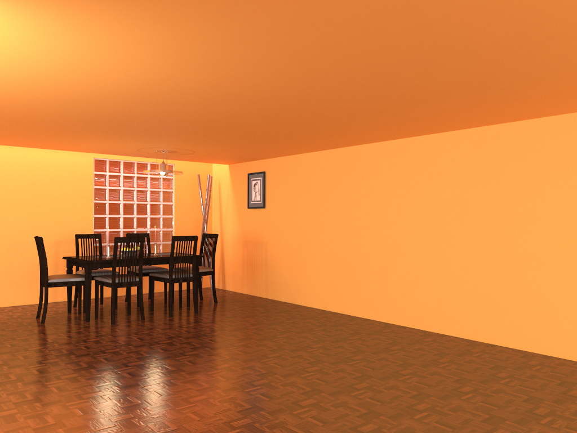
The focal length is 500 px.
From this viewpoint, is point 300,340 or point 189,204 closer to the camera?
point 300,340

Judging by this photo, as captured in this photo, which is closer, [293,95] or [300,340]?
[293,95]

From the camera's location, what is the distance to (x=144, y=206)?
21.4ft

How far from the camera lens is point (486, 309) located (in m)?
3.95

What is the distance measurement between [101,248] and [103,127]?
198 cm

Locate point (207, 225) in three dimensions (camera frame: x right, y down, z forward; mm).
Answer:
(-1150, 124, 7109)

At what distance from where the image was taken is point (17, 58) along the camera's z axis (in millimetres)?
2340

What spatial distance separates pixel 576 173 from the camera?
3.45 meters

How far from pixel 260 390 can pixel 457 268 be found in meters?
2.12

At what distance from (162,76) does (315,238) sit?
3167 millimetres

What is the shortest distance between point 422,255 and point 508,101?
5.44ft

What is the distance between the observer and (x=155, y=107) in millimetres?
3342

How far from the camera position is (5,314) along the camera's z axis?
16.5 feet

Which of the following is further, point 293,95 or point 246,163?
point 246,163

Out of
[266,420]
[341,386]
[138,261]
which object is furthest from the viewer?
[138,261]

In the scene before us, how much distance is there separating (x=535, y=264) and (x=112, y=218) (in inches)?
189

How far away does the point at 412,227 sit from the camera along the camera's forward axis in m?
4.50

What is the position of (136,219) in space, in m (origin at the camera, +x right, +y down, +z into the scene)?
(-1.96, 0.03, 6.45)

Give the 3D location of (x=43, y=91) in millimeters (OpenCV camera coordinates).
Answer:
(-1443, -734, 2939)

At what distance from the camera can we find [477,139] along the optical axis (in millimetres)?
4014

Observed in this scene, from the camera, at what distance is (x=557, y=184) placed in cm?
354

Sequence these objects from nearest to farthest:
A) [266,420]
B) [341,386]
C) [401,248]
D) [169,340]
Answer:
[266,420], [341,386], [169,340], [401,248]

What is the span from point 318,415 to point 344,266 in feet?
9.04
